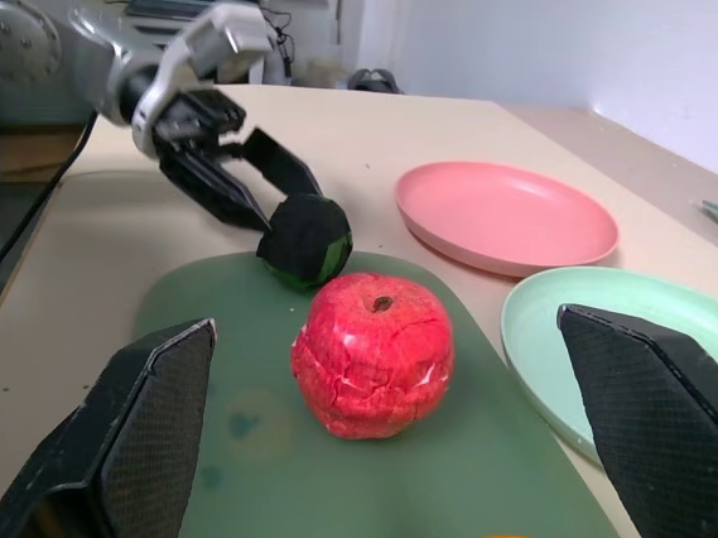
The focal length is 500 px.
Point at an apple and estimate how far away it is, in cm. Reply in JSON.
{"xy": [374, 346], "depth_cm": 20.2}
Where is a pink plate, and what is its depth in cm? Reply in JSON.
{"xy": [502, 220], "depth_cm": 44.9}
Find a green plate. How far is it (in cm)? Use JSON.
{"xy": [536, 352], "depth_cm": 30.2}
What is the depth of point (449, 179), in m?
0.499
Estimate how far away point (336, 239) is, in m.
0.307
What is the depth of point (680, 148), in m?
0.712
